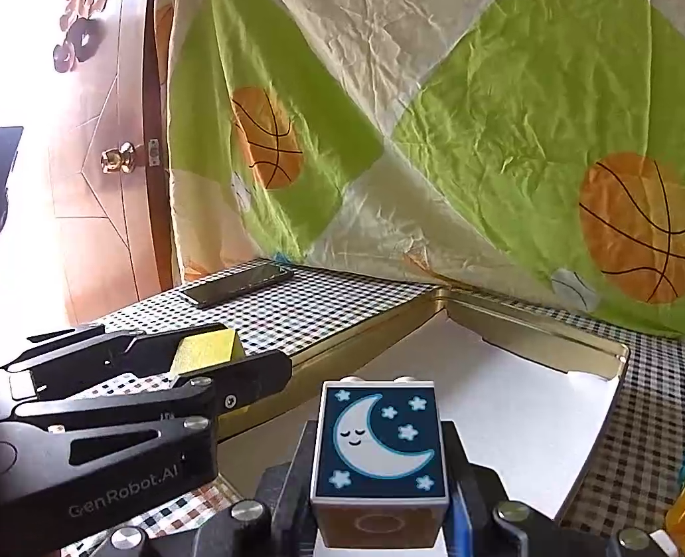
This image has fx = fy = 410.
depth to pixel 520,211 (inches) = 16.6
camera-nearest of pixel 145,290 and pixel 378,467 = pixel 378,467
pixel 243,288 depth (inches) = 21.4
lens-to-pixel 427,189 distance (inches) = 19.4
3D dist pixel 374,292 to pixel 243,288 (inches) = 6.9
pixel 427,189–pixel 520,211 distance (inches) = 4.7
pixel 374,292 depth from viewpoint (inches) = 21.1
